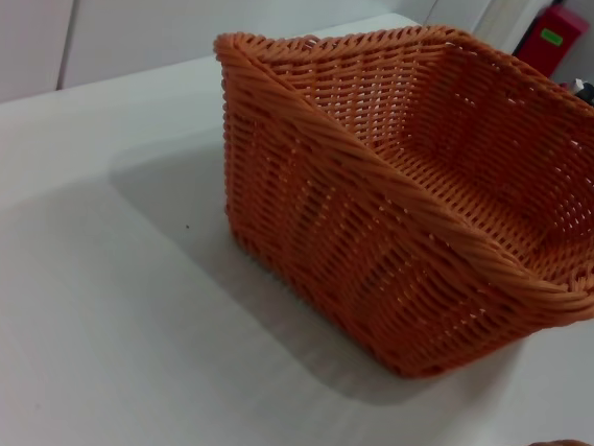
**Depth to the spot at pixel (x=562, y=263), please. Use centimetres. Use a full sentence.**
The spot at pixel (x=562, y=263) sits 35.6 cm from the camera.

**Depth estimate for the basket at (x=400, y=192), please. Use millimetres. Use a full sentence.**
Relative to the camera, the basket at (x=400, y=192) sits at a depth of 233 mm.

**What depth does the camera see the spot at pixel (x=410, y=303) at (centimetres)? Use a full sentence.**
Along the camera's viewing axis, the spot at pixel (x=410, y=303) is 25.7 cm out.

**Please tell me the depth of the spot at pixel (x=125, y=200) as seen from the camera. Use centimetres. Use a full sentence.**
The z-distance from the camera to the spot at pixel (x=125, y=200) is 32.2 cm.

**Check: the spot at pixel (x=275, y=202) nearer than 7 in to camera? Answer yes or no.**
No

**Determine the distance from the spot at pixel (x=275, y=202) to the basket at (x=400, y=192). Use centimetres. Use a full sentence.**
The distance separating the spot at pixel (x=275, y=202) and the basket at (x=400, y=192) is roughly 7.3 cm.

